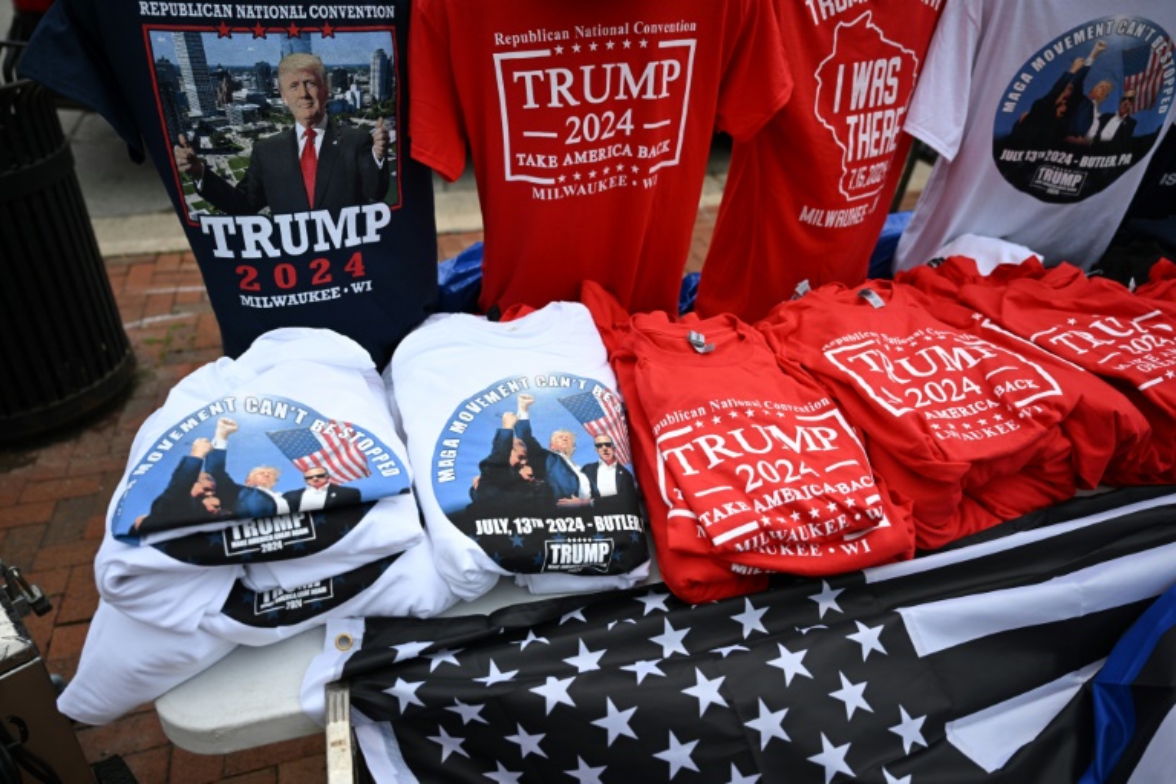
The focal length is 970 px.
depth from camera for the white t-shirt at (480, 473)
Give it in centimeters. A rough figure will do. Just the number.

118

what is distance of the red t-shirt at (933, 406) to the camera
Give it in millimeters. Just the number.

1282

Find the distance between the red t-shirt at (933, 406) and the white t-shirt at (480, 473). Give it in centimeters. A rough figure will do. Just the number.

60

